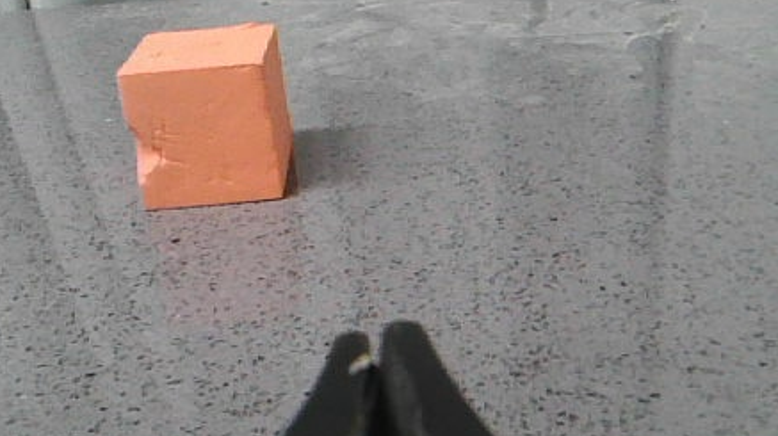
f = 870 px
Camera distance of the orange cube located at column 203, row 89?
0.352 meters

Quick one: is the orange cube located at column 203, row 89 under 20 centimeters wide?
yes

